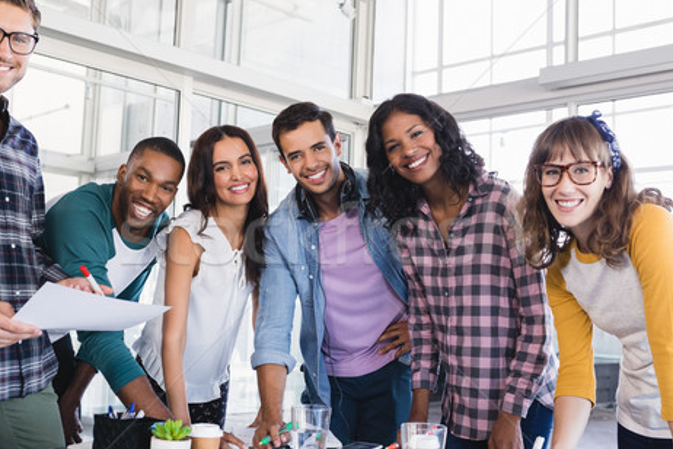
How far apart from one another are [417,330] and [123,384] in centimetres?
75

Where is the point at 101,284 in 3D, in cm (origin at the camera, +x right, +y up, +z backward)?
(-58, -15, -171)

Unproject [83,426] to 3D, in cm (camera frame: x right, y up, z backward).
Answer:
(-75, -60, -207)

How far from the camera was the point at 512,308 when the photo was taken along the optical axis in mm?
1783

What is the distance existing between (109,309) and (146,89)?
7.10 feet

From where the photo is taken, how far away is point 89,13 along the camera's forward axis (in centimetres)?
301

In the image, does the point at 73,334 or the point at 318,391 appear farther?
the point at 73,334

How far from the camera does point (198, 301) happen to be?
1.95 metres

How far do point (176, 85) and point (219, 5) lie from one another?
21.1 inches

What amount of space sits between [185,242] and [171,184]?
260 millimetres

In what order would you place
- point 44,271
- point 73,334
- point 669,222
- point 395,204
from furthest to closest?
point 73,334 → point 395,204 → point 44,271 → point 669,222

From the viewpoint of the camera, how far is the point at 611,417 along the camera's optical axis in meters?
4.50

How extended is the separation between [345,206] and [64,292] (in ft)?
3.47

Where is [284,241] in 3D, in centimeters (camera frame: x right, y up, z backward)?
(-15, -5, -197)

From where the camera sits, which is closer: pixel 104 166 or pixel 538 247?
pixel 538 247

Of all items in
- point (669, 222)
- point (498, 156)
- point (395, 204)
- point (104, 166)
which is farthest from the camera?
point (498, 156)

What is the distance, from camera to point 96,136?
3.01 m

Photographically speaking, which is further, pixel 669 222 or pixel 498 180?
pixel 498 180

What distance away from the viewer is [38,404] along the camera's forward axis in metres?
1.53

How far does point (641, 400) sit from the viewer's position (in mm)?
1499

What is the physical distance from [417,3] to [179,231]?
2.82 m

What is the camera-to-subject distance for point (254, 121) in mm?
3740

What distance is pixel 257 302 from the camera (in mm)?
2133
